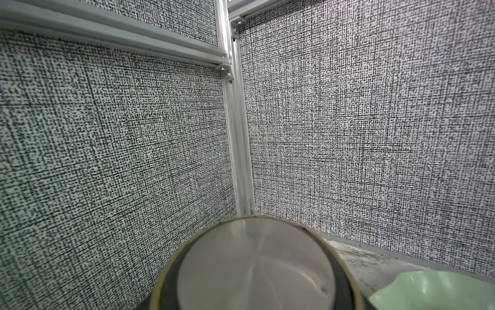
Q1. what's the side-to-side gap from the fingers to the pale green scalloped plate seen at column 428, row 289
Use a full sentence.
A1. The side offset from the fingertips to the pale green scalloped plate seen at column 428, row 289 works out to 20.9 cm right.

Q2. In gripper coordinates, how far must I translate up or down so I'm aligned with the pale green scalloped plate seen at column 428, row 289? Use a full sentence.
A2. The TCP, moving up or down in gripper coordinates to center on the pale green scalloped plate seen at column 428, row 289, needs to go 13.4 cm down.

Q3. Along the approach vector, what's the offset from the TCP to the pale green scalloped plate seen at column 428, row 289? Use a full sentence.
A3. Along the tool axis, the pale green scalloped plate seen at column 428, row 289 sits beyond the tool tip by 5.3 cm.

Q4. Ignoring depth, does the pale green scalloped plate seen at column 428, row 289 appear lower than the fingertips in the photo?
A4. Yes.

